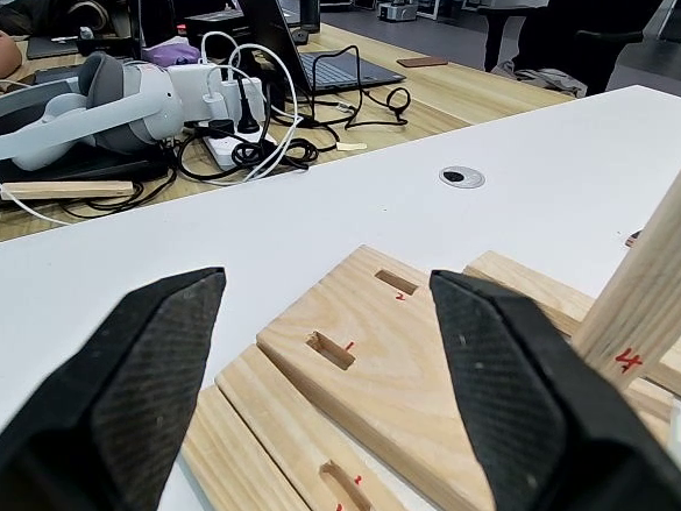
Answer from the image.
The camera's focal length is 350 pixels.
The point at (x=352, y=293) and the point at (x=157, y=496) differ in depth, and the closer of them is the point at (x=157, y=496).
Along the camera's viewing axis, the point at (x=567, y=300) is 11 in out.
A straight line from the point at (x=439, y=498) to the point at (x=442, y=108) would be 27 in long.
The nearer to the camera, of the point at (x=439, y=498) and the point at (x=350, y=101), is the point at (x=439, y=498).
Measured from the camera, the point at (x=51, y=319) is 11 in away.
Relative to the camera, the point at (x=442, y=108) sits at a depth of 28 in.
